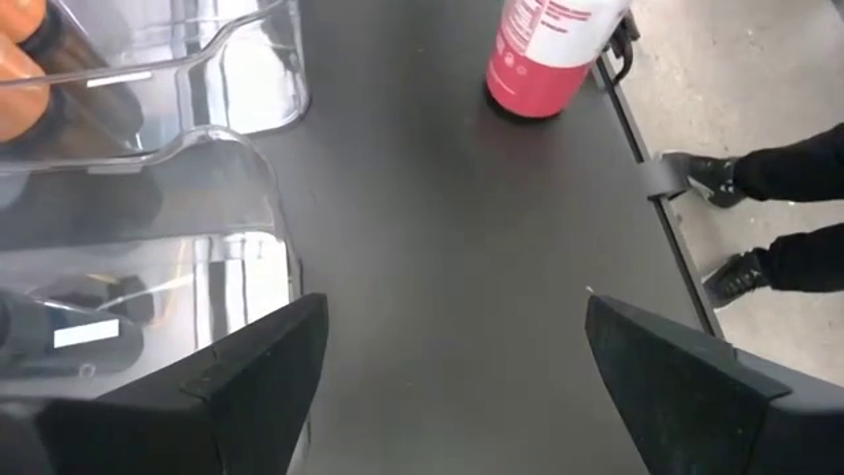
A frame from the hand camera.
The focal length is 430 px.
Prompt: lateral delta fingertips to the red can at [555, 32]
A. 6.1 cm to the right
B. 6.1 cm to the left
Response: A. 6.1 cm to the right

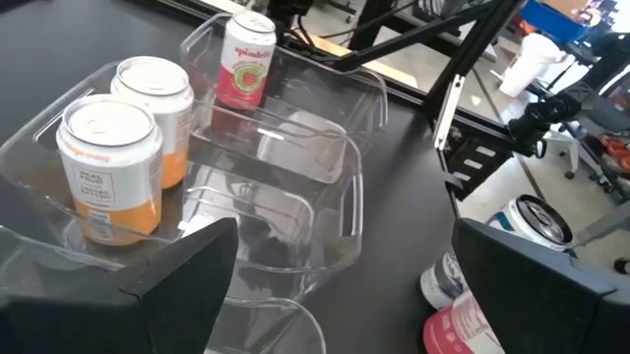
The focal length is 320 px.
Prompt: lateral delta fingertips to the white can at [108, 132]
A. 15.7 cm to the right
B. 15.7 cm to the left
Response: B. 15.7 cm to the left

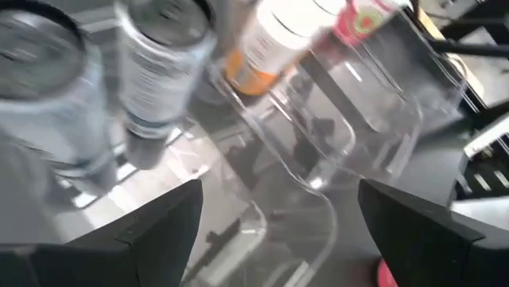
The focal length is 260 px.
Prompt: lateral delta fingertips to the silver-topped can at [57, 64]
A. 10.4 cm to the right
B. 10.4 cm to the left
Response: B. 10.4 cm to the left

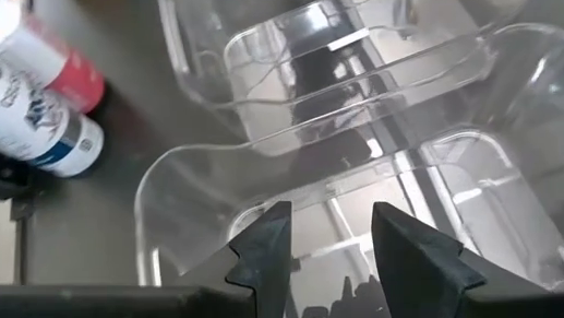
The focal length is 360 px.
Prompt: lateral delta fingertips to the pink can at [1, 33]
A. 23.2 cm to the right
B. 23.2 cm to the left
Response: B. 23.2 cm to the left

